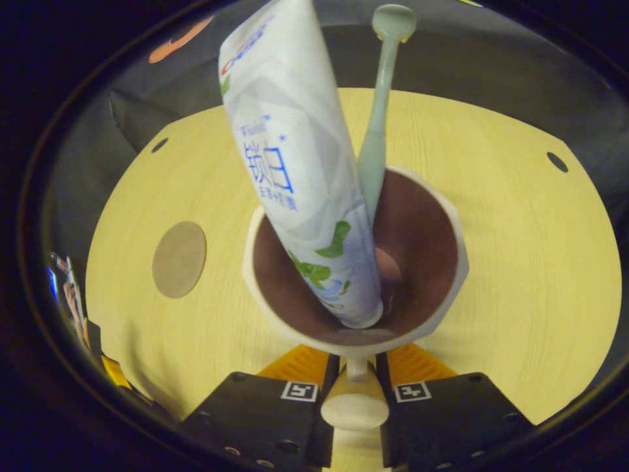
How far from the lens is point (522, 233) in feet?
0.443

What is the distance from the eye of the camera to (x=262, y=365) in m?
0.143

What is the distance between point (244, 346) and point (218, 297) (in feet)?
0.180

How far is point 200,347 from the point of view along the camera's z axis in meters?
0.158

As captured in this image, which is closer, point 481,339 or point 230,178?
point 481,339

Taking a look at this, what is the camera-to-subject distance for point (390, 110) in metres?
0.243

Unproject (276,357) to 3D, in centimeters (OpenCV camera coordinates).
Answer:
(-3.7, 11.1, 14.4)

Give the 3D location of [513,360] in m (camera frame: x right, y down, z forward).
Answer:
(0.173, 0.134, 0.089)

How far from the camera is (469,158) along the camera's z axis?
183 mm

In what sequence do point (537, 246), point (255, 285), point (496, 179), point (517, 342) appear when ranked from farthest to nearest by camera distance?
point (496, 179) > point (537, 246) > point (517, 342) > point (255, 285)

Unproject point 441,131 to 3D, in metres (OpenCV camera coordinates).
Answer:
(0.160, -0.164, 0.209)

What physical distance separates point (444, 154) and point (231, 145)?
0.282 metres

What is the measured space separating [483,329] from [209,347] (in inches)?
9.82

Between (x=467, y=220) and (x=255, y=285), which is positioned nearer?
(x=255, y=285)

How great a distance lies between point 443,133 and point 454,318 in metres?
0.254

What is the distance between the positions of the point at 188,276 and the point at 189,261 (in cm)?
1.8

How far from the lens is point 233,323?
0.162m

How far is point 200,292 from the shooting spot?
180mm

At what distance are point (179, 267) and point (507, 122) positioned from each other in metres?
0.572

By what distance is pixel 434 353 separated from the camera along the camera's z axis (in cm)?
12.0

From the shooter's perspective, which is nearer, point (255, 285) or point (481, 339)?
point (255, 285)

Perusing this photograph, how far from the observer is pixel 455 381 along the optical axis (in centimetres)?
5.1

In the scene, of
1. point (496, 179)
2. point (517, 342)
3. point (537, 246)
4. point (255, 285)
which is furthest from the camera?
point (496, 179)
